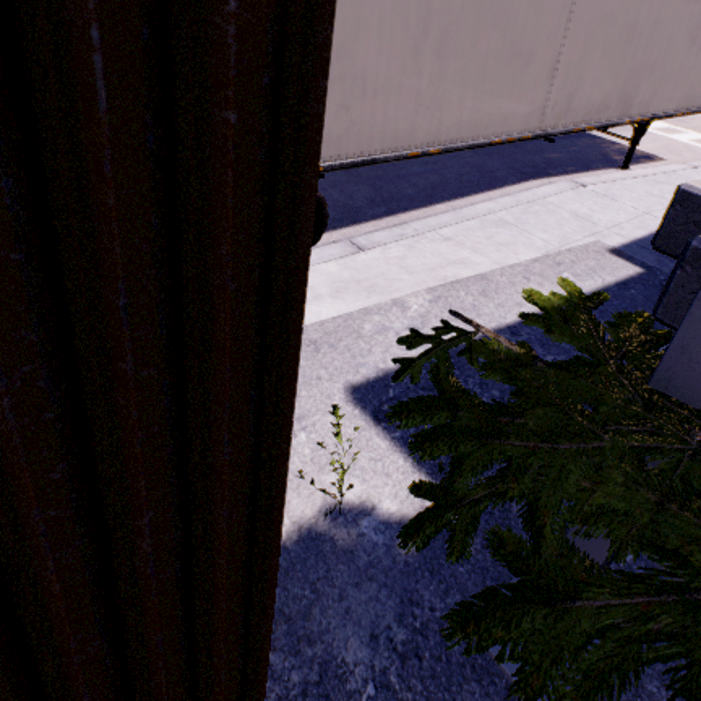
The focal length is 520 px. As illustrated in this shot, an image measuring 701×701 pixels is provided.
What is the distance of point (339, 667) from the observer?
105 inches

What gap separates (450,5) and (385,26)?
1060mm

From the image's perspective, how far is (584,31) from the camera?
25.5 feet

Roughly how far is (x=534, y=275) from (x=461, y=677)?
459 centimetres

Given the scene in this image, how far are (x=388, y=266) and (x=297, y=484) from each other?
3.26 m

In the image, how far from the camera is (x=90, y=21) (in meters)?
0.57

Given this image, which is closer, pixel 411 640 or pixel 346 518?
pixel 411 640

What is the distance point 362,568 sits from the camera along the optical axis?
9.87 ft

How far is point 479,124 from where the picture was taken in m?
7.58

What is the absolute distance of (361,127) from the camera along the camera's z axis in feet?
21.0

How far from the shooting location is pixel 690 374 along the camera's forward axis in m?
1.65

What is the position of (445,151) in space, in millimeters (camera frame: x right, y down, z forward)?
(1440, -3007, 7466)

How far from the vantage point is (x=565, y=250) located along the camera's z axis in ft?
22.5

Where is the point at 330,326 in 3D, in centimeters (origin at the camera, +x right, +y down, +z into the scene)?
(-17, -23, 476)

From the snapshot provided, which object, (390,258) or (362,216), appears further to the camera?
(362,216)

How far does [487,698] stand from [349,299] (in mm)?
3544

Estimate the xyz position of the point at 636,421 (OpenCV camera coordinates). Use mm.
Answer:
(919, 221, 1645)

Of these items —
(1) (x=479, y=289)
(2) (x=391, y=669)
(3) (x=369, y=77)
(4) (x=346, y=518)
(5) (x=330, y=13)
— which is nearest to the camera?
(5) (x=330, y=13)

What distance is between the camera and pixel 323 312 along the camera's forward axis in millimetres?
5077

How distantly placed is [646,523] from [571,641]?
0.37 meters

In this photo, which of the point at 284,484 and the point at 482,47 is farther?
the point at 482,47

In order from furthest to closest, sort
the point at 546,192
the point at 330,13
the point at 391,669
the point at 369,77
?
1. the point at 546,192
2. the point at 369,77
3. the point at 391,669
4. the point at 330,13

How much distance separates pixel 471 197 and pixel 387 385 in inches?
233
